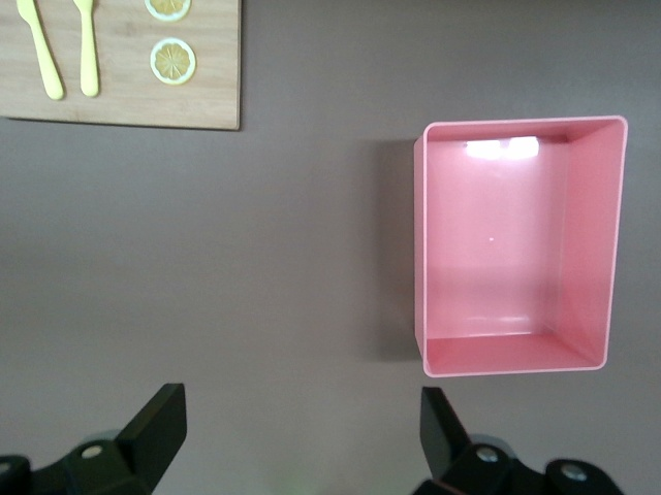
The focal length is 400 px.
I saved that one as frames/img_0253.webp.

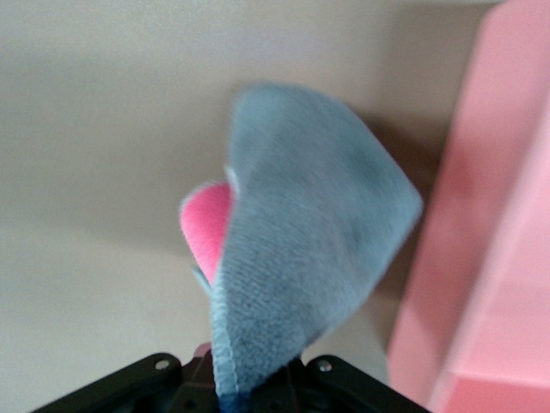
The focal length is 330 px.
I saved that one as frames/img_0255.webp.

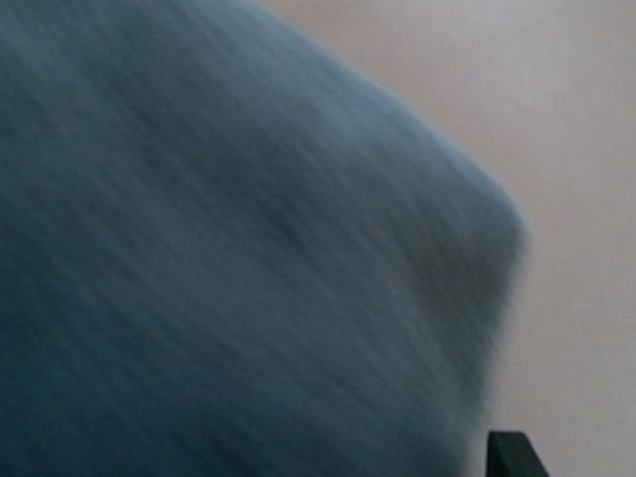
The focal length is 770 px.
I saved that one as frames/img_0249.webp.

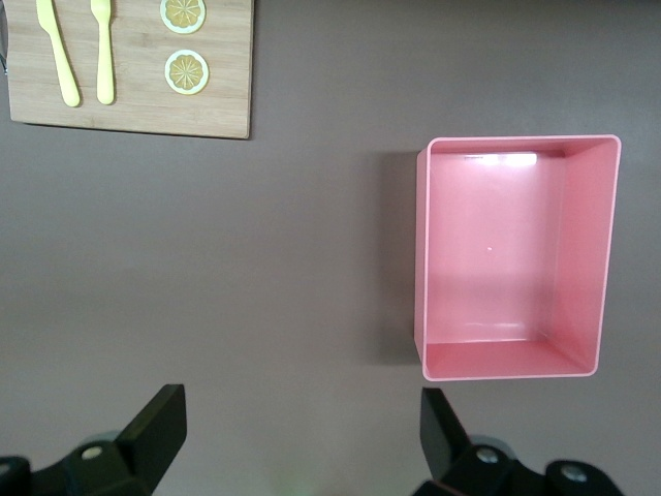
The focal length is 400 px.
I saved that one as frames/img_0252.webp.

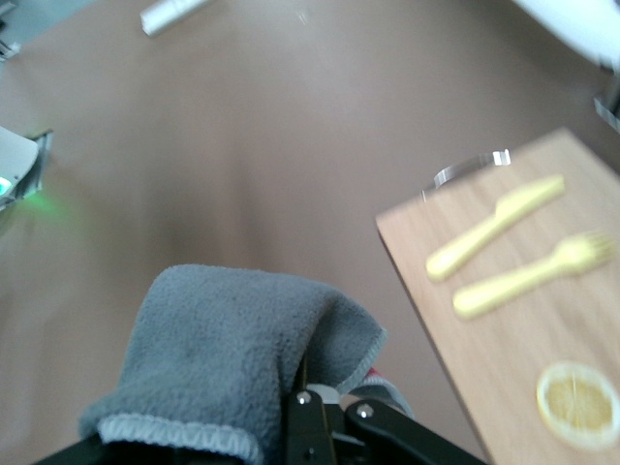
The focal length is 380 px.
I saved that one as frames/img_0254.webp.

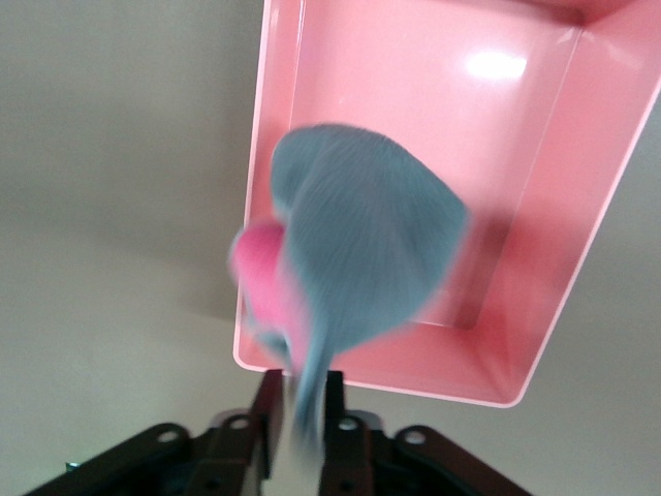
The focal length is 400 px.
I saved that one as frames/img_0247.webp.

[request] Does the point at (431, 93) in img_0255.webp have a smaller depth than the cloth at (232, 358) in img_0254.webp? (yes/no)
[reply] no
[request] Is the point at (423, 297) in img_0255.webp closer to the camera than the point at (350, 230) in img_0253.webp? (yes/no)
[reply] yes
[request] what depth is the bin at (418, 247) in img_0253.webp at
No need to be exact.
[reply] approximately 544mm
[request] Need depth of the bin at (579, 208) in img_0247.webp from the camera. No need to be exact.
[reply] approximately 291mm
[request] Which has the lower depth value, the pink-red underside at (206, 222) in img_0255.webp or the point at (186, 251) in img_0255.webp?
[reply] the pink-red underside at (206, 222) in img_0255.webp
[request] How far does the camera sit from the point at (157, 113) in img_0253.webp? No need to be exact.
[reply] approximately 548mm
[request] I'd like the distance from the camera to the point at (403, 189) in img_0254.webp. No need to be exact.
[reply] approximately 470mm
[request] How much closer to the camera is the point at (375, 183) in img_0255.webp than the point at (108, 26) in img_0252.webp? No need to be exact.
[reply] 338mm
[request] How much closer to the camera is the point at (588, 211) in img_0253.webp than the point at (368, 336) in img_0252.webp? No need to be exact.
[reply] 98mm
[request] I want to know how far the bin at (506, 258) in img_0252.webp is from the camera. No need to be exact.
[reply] approximately 615mm
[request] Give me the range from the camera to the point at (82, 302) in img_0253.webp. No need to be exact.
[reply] approximately 599mm
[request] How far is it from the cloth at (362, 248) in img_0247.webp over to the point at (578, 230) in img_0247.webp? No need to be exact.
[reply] approximately 217mm
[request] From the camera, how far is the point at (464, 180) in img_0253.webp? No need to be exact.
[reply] approximately 573mm
